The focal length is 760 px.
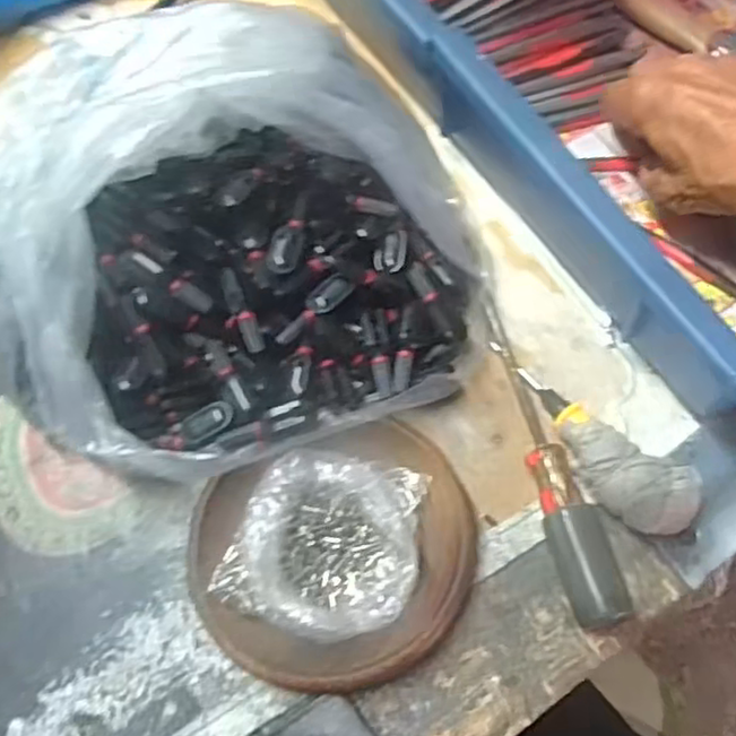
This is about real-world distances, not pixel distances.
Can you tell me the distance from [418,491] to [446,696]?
0.278ft

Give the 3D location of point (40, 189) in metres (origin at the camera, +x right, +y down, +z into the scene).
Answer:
(-0.124, -0.068, 0.313)

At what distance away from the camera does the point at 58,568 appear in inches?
13.26

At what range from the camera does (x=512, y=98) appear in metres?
0.320

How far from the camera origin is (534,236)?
1.262 feet

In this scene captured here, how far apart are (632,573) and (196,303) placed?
225 millimetres

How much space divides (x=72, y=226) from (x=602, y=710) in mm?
353

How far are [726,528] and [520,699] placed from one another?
0.376ft

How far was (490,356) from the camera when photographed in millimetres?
357

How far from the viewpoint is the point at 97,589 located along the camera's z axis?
0.332m

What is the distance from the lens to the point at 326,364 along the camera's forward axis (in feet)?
1.120

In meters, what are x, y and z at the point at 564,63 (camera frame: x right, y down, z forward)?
(0.108, -0.163, 0.403)

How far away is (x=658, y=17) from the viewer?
0.412 meters

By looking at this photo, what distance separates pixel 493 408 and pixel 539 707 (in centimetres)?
13.1

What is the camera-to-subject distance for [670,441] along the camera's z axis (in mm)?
330

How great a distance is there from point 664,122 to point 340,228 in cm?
14.9

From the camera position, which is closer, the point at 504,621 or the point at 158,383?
the point at 504,621

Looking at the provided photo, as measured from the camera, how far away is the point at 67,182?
0.311 m

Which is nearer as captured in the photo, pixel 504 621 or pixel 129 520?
pixel 504 621

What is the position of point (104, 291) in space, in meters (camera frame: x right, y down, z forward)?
(-0.113, -0.033, 0.352)
